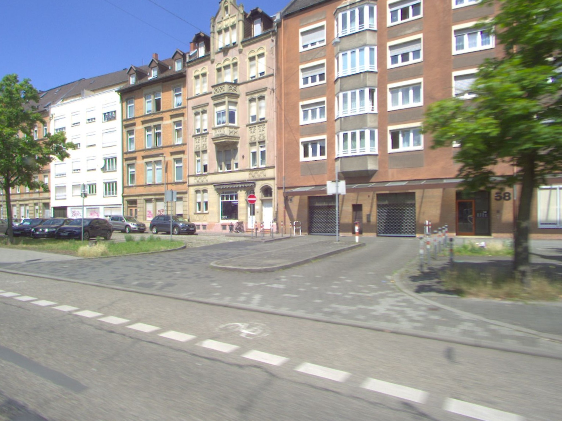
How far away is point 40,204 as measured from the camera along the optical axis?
151ft

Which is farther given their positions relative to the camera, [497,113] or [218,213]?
[218,213]

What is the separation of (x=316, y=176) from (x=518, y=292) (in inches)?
818

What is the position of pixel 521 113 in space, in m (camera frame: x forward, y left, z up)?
(5.94, -3.72, 1.44)

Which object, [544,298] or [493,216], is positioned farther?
[493,216]

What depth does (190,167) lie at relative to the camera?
1345 inches

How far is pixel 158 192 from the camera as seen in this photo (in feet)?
118

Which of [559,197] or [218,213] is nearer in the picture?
[559,197]

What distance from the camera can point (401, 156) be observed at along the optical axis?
79.5 ft

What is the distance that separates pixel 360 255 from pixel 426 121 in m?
9.10

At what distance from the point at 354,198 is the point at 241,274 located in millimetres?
17085

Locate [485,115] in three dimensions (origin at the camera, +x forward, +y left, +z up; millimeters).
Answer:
(6472, -3459, 1558)

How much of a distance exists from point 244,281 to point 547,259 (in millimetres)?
10233

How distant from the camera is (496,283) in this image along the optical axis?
743 centimetres

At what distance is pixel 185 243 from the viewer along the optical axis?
71.1 feet

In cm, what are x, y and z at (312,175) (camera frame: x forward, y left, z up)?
(2735, -232, 252)

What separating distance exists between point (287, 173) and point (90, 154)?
26477 mm

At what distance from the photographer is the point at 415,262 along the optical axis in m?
12.2

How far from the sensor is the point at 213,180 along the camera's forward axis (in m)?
32.5

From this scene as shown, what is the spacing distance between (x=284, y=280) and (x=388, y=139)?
18.0m

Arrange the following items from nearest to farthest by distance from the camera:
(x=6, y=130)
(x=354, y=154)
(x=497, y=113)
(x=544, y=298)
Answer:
(x=497, y=113) < (x=544, y=298) < (x=6, y=130) < (x=354, y=154)

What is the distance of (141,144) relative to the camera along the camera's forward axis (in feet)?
122

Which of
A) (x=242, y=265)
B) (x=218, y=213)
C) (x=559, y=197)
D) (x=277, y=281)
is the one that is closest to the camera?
(x=277, y=281)
